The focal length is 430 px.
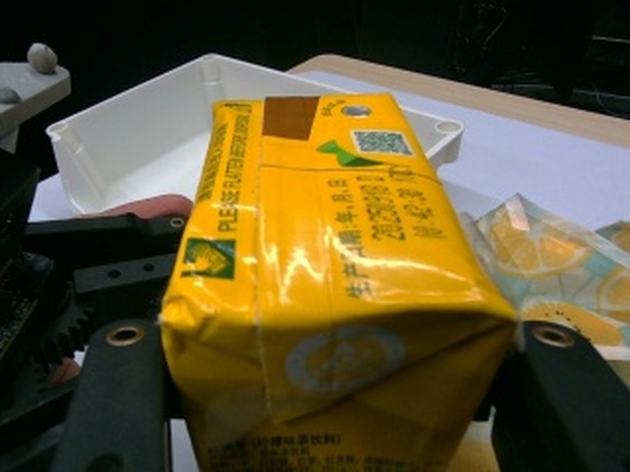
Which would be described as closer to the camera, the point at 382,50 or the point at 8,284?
the point at 8,284

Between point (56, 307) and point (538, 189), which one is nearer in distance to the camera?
point (56, 307)

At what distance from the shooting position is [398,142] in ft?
0.302

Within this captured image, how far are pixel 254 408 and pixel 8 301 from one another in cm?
7.0

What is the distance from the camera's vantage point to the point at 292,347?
62 millimetres

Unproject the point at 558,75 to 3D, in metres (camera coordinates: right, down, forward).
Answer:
(0.860, -0.572, 1.597)

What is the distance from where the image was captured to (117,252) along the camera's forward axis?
13.0 centimetres

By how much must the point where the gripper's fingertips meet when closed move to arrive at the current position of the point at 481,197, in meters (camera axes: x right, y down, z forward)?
(0.138, -0.038, 0.254)

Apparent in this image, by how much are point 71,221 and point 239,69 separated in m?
0.350

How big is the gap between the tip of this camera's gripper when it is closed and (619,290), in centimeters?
16.8

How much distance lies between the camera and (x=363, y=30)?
1578mm

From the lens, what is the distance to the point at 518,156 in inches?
15.97

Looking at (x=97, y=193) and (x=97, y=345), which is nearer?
(x=97, y=345)

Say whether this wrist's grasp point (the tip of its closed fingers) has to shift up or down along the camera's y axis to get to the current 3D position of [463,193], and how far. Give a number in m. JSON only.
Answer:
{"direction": "up", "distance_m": 0.042}

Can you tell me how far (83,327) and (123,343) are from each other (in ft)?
0.171

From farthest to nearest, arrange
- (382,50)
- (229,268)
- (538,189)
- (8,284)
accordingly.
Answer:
(382,50), (538,189), (8,284), (229,268)

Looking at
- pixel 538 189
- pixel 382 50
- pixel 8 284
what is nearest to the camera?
pixel 8 284

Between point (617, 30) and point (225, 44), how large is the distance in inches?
62.62

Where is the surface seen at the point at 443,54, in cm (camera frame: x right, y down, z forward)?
(46.3, -66.1, 159.4)

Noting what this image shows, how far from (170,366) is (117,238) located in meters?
0.077

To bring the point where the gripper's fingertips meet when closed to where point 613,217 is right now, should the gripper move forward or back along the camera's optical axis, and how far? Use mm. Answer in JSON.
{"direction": "forward", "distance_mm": 226}

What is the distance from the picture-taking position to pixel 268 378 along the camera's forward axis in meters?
0.065

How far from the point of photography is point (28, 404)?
0.211 ft

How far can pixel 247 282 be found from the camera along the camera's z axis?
0.064 meters

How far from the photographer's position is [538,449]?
0.069 metres

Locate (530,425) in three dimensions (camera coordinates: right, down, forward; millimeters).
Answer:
(34, 30, 71)

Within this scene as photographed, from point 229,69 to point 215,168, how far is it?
39.9 cm
